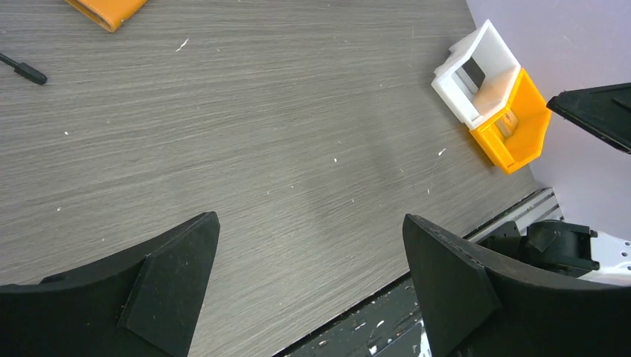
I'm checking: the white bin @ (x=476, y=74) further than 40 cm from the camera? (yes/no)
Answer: yes
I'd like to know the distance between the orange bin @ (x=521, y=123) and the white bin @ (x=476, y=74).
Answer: Somewhere around 14.5 cm.
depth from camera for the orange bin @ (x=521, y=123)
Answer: About 68.3 cm.
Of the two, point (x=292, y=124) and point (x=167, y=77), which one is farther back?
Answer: Point (x=292, y=124), I'd say.
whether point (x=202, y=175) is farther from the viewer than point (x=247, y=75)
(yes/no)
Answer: no
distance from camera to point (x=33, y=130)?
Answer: It's roughly 29.0 cm from the lens.
